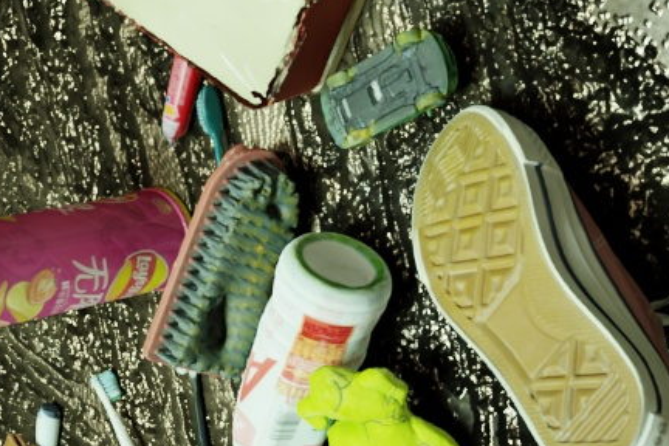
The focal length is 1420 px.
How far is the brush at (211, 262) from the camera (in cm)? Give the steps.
Edge pixels: (269, 151), (187, 371)
Actual size parallel to the image plane ≈ 14.6 cm
Size in pixels = √((269 - 187)² + (371 - 151)²) = 235 px
Depth = focal length · actual size / size in pixels = 1420 · 14.6 / 235 = 88.2 cm
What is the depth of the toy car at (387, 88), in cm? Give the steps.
Edge pixels: (323, 124), (454, 59)
Actual size parallel to the image plane ≈ 8.1 cm
Size in pixels = √((454 - 323)² + (124 - 59)²) = 146 px
Depth = focal length · actual size / size in pixels = 1420 · 8.1 / 146 = 78.8 cm
